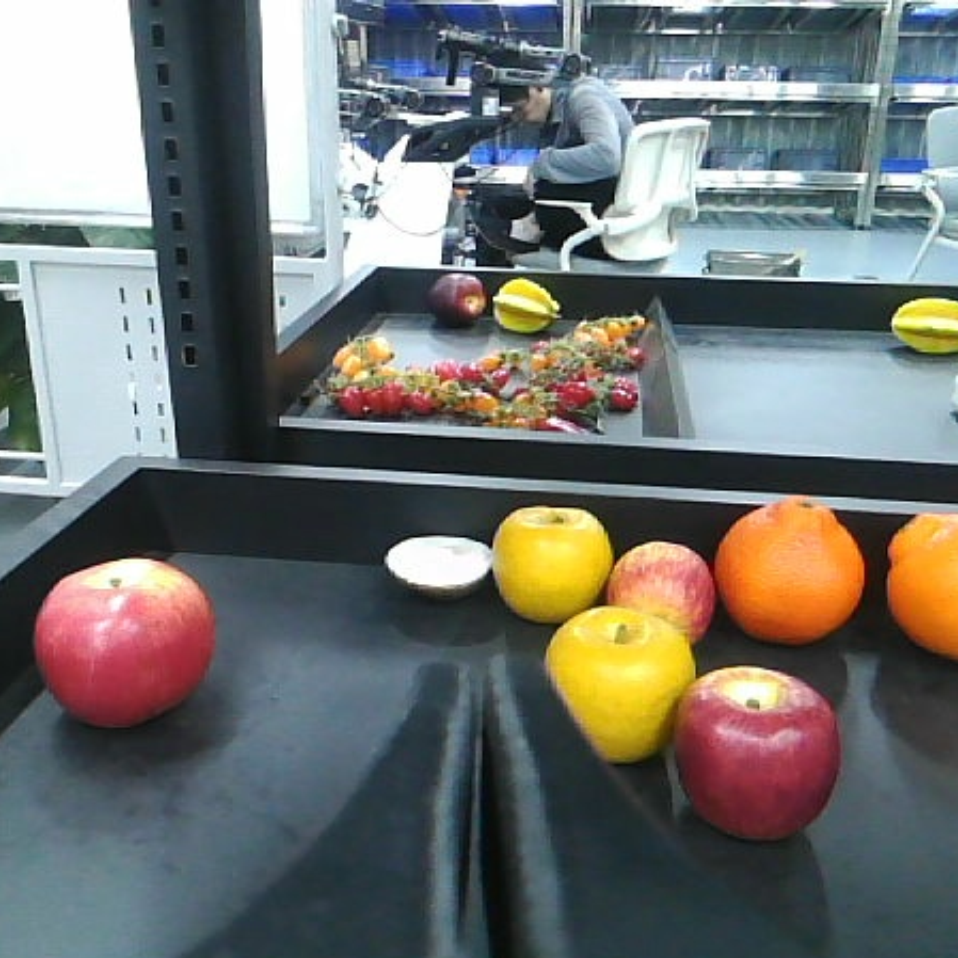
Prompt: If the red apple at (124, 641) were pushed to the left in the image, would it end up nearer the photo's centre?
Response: No.

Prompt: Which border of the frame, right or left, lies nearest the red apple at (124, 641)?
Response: Left.

